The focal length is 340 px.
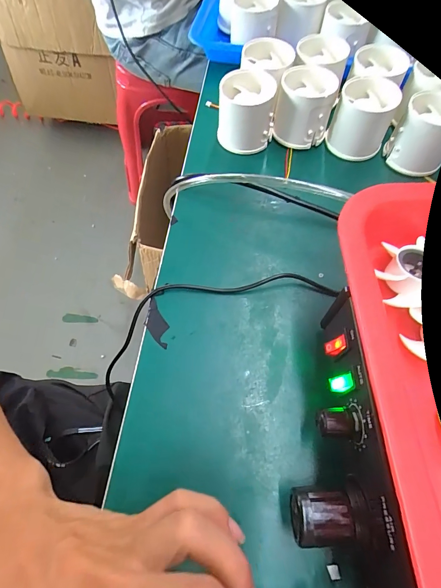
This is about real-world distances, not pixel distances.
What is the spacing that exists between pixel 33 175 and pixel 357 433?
1.633 m

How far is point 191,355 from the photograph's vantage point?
9.65 inches

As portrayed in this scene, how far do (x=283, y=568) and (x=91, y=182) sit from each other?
1.474 metres

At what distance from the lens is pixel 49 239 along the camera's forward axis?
1.217m

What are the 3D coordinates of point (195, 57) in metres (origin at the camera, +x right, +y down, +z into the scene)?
(-0.056, -0.528, 0.752)

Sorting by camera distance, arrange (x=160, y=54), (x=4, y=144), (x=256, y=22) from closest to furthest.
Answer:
1. (x=256, y=22)
2. (x=160, y=54)
3. (x=4, y=144)

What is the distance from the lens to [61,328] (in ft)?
3.384

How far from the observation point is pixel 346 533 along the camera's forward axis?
0.531 ft

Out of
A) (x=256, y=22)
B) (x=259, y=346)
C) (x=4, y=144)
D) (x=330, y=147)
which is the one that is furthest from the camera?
(x=4, y=144)

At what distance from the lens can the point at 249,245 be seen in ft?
0.948

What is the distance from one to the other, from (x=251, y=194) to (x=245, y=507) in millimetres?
248

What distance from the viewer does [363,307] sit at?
17.7cm

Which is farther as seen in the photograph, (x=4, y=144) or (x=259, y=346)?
(x=4, y=144)

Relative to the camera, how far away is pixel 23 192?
1422mm

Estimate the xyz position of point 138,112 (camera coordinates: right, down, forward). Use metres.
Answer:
(-0.233, -0.519, 0.958)

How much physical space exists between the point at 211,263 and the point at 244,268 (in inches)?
1.09

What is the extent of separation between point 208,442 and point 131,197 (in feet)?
3.929

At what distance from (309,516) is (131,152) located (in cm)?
114.4

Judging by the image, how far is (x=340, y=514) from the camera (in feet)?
0.538

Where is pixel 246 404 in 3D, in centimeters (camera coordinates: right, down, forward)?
(1.8, 7.5, 22.9)

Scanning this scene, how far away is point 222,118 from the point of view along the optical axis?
0.322m

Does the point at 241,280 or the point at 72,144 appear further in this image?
the point at 72,144

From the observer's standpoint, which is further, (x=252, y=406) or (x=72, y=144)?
(x=72, y=144)
